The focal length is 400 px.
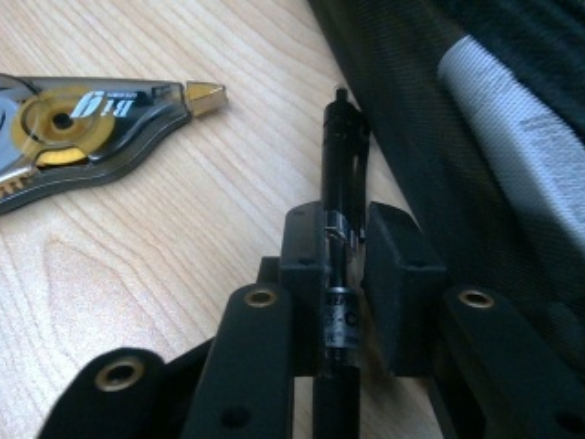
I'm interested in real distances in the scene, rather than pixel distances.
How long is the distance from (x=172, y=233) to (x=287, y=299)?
0.207ft

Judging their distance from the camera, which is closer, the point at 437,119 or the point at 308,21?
the point at 437,119

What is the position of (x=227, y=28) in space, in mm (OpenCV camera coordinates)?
(-27, -81, 168)

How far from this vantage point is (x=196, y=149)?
139 millimetres

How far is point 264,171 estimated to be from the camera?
0.135 m

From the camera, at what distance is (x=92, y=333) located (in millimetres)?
110

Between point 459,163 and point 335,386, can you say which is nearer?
point 335,386

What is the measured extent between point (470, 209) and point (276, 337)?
8.7cm

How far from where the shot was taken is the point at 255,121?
145 millimetres

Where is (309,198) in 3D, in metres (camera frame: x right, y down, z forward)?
(0.005, -0.006, 0.118)

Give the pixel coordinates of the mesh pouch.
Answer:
(503,138)

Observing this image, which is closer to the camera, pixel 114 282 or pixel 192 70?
pixel 114 282

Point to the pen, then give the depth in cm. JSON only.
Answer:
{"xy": [339, 183], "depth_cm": 10.7}

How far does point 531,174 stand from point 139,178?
12.2 centimetres

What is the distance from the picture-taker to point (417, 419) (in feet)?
0.335

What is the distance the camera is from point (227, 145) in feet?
0.458

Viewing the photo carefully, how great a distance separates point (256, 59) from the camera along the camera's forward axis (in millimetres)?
159

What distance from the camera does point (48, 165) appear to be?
12.2cm

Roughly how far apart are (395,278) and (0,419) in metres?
0.103
